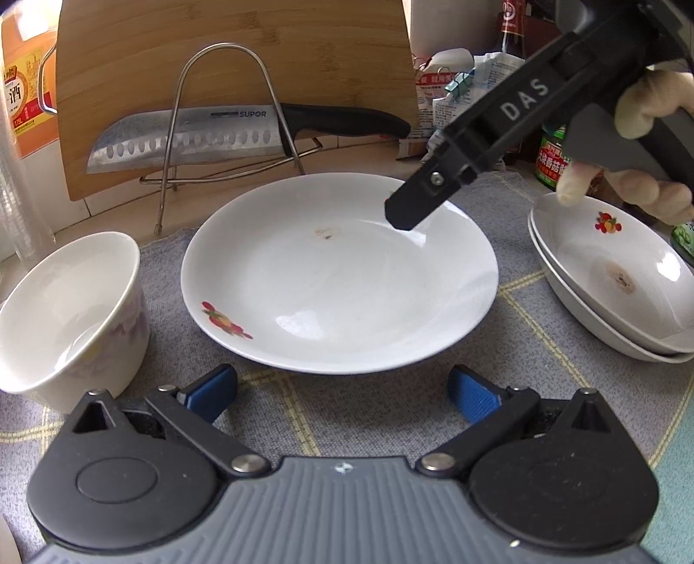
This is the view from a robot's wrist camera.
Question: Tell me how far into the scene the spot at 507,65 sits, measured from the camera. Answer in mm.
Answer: about 273mm

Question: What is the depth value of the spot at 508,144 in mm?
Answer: about 81mm

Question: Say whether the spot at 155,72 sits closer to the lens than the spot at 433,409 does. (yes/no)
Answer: no

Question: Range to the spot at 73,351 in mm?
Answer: about 147mm

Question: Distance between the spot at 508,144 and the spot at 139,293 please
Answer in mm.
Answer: about 161mm

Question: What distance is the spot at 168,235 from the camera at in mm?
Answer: about 243mm

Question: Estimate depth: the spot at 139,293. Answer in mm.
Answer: about 131mm

